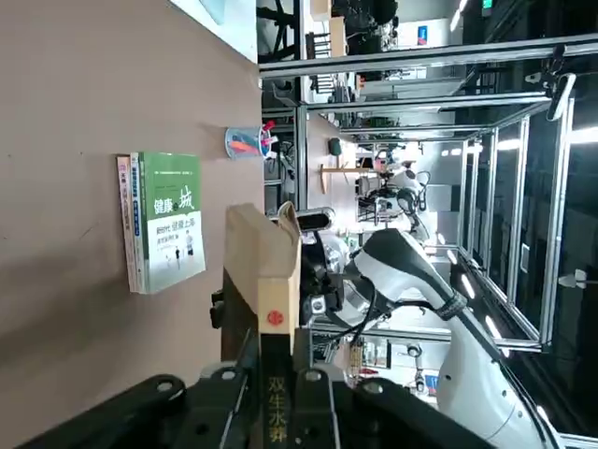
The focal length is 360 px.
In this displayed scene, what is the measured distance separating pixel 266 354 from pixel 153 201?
54.9cm

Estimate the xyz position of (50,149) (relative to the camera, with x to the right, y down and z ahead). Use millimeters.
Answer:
(-326, -105, 469)

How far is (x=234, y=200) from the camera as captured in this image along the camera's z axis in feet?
3.365

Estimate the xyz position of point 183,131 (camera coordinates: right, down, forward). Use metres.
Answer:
(-0.249, -0.209, 0.768)

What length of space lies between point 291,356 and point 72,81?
54.9 centimetres

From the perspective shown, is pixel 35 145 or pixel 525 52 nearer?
pixel 35 145

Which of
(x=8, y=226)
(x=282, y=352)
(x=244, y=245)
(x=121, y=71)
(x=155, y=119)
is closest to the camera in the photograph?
(x=282, y=352)

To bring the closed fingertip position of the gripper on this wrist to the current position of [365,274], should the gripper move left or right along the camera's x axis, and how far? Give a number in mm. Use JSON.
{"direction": "right", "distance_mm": 104}

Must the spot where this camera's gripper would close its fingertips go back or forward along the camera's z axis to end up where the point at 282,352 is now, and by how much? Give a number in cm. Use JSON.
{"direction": "back", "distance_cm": 3.6}

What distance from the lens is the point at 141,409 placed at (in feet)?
0.311

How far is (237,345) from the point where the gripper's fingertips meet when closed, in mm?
66

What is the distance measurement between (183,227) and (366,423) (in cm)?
64.8

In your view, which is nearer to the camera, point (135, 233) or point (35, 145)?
point (35, 145)

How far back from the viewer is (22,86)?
16.98 inches

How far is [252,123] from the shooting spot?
1138mm

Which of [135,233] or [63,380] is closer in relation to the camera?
[63,380]

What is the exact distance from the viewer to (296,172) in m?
1.853

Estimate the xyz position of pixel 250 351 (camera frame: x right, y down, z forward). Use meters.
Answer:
(-0.018, 0.044, 0.130)

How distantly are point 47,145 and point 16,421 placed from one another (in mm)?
341

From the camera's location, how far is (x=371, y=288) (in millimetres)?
513

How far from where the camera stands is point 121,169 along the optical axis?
1.923ft

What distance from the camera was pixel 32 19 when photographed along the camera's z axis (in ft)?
1.451

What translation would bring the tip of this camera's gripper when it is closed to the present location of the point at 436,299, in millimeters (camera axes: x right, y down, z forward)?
(205, 51, 368)

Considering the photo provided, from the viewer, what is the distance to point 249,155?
1.004 meters

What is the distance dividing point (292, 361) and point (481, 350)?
1.537ft

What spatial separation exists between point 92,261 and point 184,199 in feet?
0.687

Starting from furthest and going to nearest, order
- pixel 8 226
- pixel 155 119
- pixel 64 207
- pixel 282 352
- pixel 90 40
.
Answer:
1. pixel 155 119
2. pixel 90 40
3. pixel 64 207
4. pixel 8 226
5. pixel 282 352
